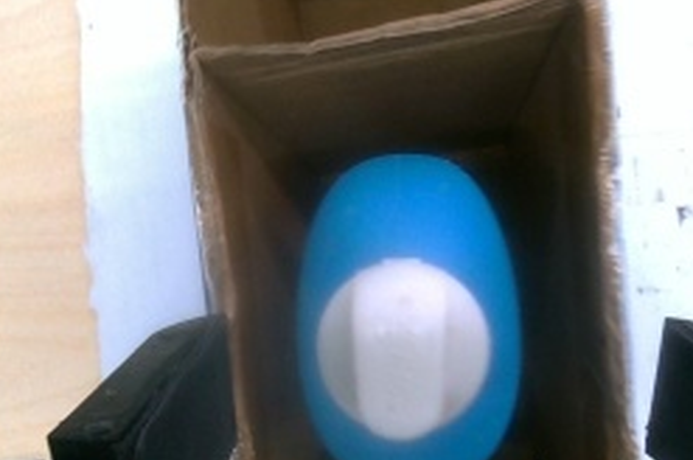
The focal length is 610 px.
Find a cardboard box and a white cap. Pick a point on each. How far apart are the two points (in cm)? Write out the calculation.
Cardboard box: at (349, 65), depth ≈ 15.8 cm
White cap: at (405, 343), depth ≈ 10.7 cm
Offset across the image ≈ 7.1 cm
Depth offset = 15.8 − 10.7 = 5.1 cm
Total distance = √(offset across the image² + depth offset²) = √(7.1² + 5.1²) = 8.7 cm
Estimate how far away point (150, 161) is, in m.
0.32
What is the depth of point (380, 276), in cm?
11.2
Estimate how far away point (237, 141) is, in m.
0.17
